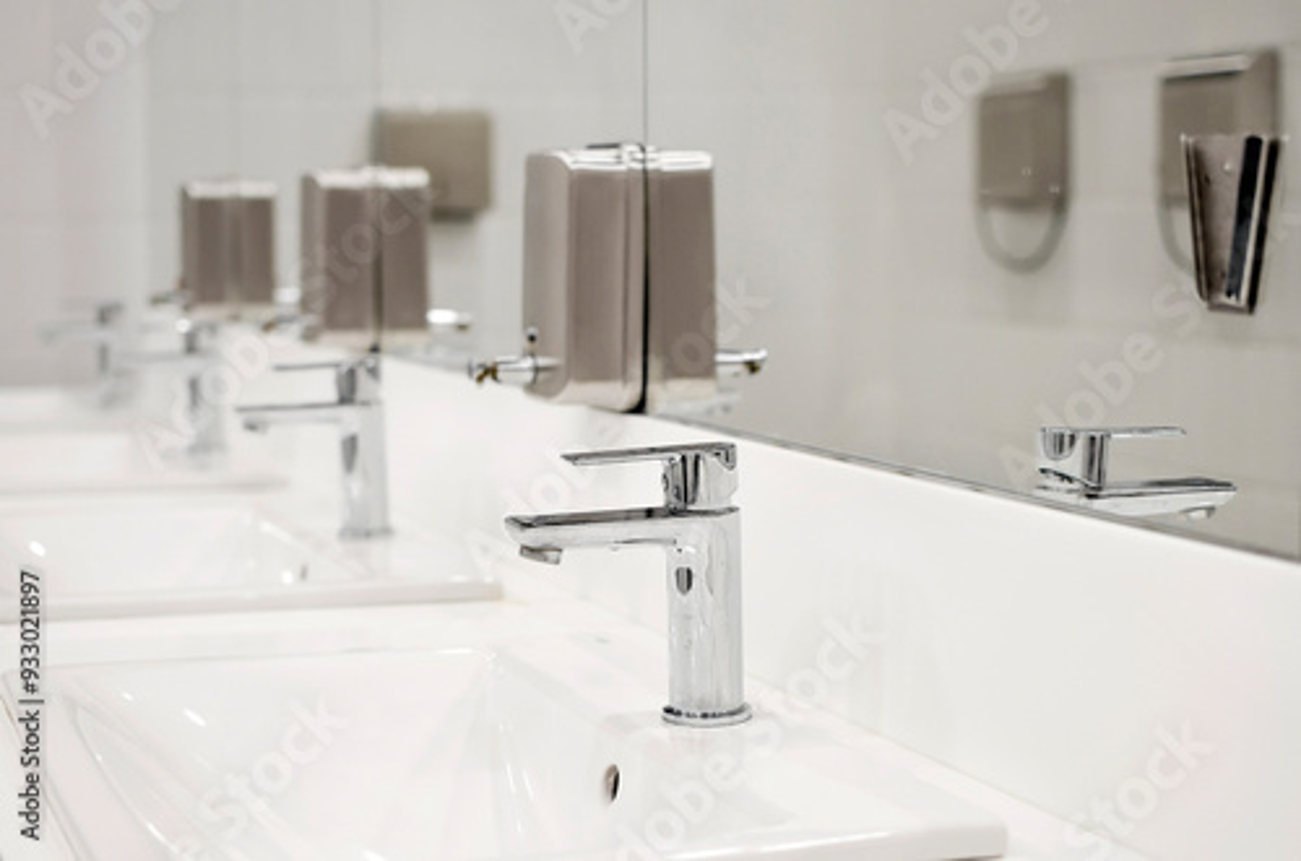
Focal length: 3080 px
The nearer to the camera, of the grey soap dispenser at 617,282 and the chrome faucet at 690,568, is the chrome faucet.
